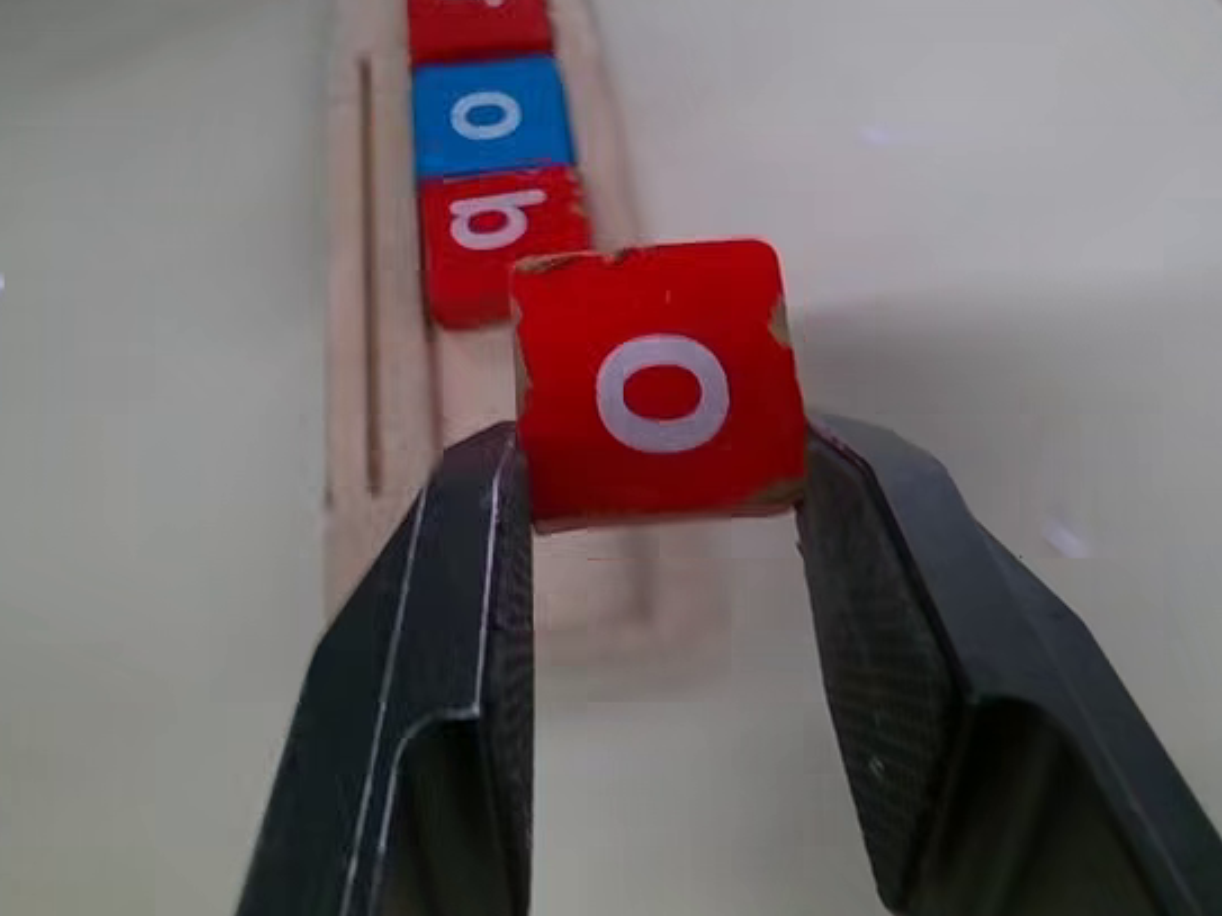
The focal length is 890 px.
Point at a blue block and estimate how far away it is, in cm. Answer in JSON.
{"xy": [484, 118], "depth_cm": 18.3}
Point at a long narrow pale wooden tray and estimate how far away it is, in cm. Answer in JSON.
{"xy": [415, 388], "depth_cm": 15.6}
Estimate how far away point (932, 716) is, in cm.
6.2
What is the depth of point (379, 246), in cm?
17.0
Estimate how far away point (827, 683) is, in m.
0.087
